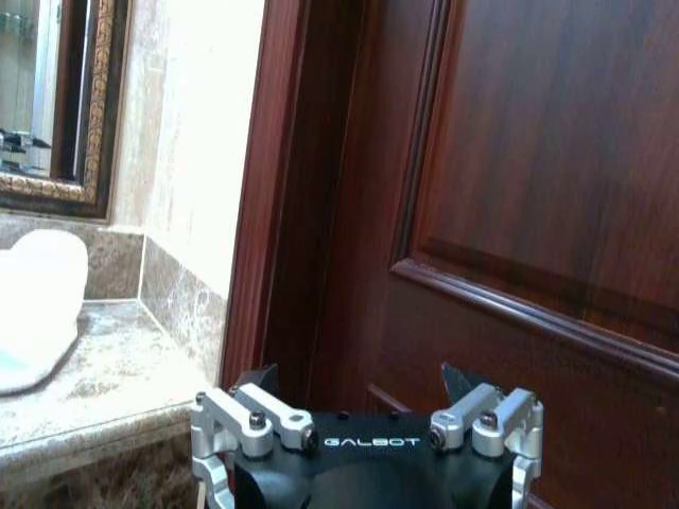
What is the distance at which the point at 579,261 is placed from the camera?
319 mm

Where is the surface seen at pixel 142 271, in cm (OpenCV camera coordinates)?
(-43.4, 2.4, 73.8)

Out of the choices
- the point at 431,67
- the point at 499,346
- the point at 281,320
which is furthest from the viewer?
the point at 281,320

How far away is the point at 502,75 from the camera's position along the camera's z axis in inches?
14.74

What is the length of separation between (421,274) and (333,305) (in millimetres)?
150

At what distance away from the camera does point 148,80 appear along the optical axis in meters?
0.73

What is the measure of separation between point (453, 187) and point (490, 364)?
0.15 meters

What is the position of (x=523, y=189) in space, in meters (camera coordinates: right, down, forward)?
(0.183, -0.052, 0.354)

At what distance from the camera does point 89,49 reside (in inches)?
25.12

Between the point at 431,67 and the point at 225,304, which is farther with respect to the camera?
the point at 225,304

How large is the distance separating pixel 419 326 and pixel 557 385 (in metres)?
0.15

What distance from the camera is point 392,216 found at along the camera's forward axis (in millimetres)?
453

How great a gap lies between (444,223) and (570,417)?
0.19 meters

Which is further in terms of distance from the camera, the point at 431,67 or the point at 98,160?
the point at 98,160

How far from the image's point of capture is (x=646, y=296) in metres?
0.29

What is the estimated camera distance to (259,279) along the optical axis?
0.48 meters

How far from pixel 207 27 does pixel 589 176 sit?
62.1cm

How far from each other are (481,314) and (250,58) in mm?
424

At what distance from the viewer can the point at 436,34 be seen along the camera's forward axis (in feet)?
1.40

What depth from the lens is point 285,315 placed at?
501 mm

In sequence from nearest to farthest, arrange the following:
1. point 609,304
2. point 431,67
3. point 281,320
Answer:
point 609,304 → point 431,67 → point 281,320

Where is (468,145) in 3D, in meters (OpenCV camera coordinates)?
(0.140, -0.095, 0.394)

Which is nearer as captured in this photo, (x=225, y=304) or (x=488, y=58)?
(x=488, y=58)
